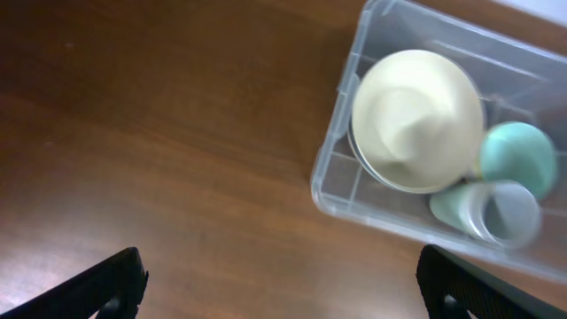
Determine whether the cup at (491, 209) is narrower than 18 cm.
A. No
B. Yes
B. Yes
Along the viewing direction, how far away is the container at (516, 72)?
A. 40.4 cm
B. 58.6 cm
A. 40.4 cm
Judging from the image, how far is the cup at (491, 209) from the container at (516, 72)?
A. 37.2 cm
B. 20.1 cm
C. 10.8 cm
D. 69.0 cm
B. 20.1 cm
